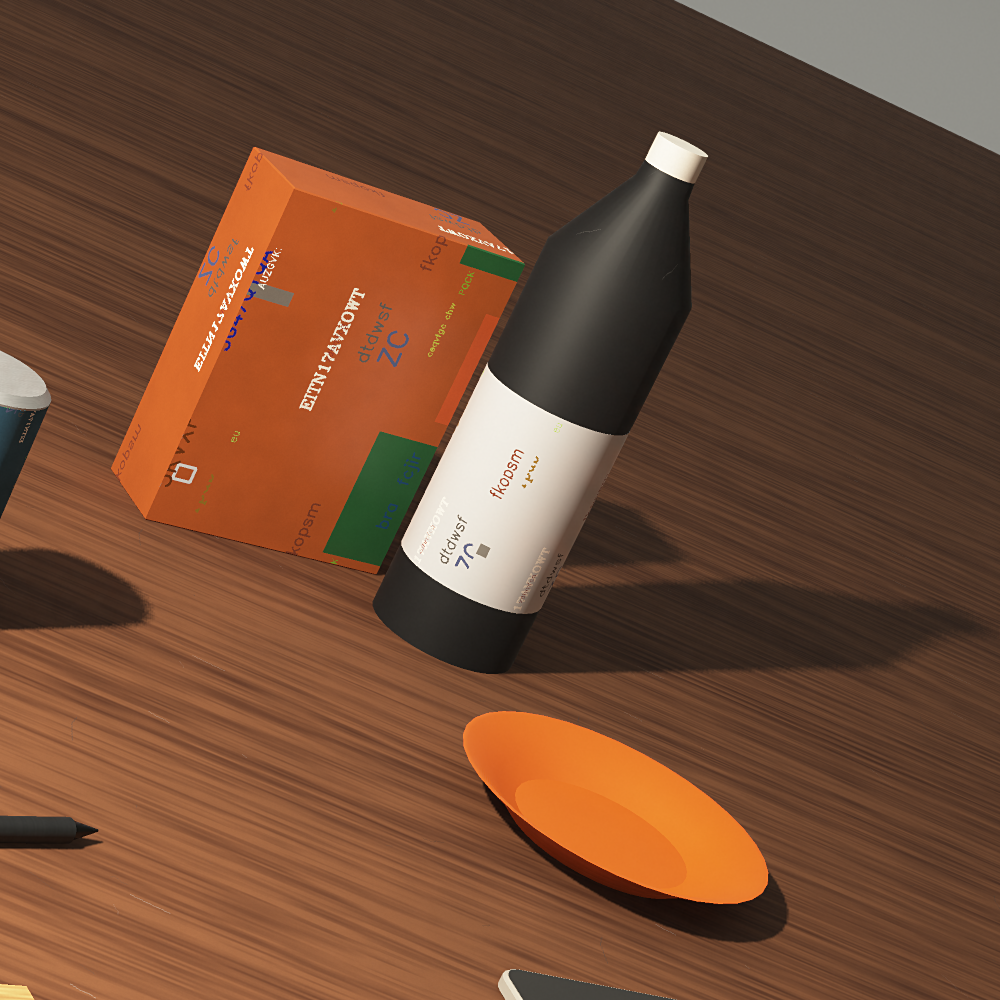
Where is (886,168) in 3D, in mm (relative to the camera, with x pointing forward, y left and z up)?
(4564, -653, 560)

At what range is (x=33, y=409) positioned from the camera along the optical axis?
1.21 metres

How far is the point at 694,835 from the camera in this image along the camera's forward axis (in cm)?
140.8

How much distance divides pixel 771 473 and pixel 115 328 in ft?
2.18

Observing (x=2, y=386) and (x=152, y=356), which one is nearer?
(x=2, y=386)

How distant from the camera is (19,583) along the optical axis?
4.397ft

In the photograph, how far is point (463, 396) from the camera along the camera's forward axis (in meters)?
2.03

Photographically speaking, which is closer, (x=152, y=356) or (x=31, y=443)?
(x=31, y=443)

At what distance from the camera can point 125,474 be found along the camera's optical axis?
1.53m

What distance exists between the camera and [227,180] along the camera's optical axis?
2.33 meters

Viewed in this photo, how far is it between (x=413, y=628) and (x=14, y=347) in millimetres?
342

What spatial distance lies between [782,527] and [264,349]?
28.35 inches

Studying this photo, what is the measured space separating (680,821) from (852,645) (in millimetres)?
504

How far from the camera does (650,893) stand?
1.32 metres

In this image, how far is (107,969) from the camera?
40.97 inches

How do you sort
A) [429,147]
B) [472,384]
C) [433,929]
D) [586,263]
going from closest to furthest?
[433,929]
[586,263]
[472,384]
[429,147]

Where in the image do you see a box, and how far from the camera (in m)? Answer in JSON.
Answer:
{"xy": [314, 365], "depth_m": 1.498}

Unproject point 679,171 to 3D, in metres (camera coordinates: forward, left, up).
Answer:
(1.449, -0.096, 0.176)
